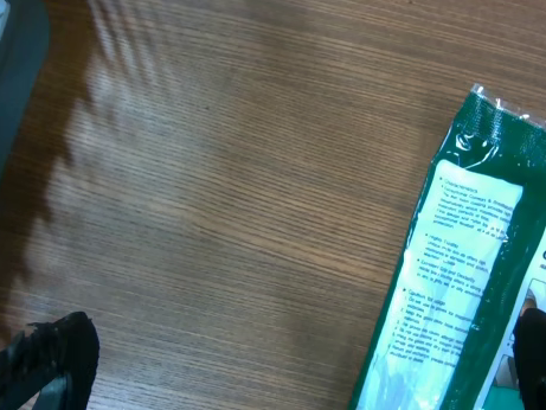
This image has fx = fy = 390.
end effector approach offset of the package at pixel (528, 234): 11.8 centimeters.
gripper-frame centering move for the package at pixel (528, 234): Right by 12.4 centimeters / down by 4.3 centimeters.
